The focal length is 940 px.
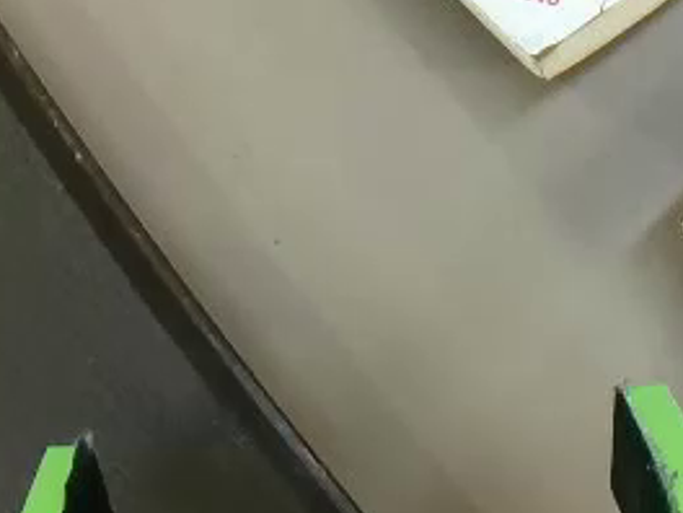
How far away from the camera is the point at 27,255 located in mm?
257

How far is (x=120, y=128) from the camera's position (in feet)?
0.844

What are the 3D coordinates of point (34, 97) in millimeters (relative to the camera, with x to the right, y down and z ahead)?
(-84, -42, 246)

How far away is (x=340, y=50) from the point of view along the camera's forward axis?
0.250 metres

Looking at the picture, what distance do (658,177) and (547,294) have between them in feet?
0.141

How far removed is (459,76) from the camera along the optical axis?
0.246 m

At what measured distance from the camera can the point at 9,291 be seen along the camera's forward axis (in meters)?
0.257

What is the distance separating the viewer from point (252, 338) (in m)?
0.251

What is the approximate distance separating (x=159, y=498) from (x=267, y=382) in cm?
4.5

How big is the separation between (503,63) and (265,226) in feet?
0.254

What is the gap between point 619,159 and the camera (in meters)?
0.240

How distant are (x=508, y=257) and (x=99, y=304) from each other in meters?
0.111

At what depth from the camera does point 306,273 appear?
0.249 metres

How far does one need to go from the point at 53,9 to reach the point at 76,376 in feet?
0.352

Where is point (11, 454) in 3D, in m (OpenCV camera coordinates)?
(-0.094, 0.059, 0.255)

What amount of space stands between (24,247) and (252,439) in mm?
84

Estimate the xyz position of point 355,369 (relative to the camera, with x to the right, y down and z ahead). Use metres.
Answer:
(0.004, 0.030, 0.247)

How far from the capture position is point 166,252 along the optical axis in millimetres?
255
